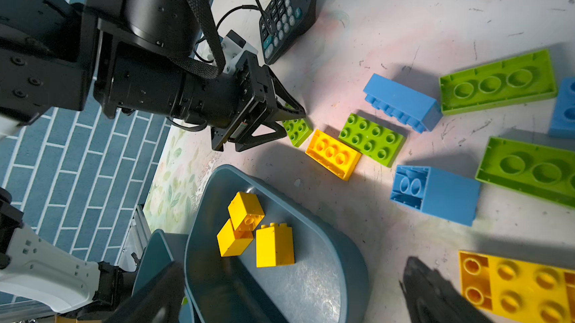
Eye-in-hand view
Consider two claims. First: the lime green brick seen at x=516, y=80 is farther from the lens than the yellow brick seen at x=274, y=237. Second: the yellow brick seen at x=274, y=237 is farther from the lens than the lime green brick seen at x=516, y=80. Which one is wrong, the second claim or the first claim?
the first claim
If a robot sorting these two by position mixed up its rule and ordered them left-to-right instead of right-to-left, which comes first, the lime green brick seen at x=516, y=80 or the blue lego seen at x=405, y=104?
the blue lego
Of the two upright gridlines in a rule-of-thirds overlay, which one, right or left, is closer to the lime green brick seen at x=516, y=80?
right
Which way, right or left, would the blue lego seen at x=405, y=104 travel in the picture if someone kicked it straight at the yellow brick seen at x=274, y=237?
left
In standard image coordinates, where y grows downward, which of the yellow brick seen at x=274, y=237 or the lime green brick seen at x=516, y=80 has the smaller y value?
the lime green brick
